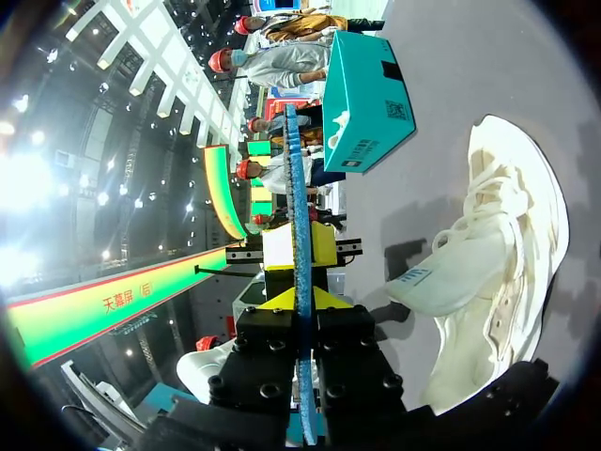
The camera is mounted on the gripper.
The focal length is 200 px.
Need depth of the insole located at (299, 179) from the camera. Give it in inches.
4.0 inches
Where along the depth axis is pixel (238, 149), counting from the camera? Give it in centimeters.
772.0 centimeters
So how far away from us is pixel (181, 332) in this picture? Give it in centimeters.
502.1 centimeters
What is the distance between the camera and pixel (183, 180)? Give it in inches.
228.4 inches
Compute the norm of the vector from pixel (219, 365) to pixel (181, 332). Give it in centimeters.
714.9 centimeters
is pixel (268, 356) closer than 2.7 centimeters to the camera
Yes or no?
No
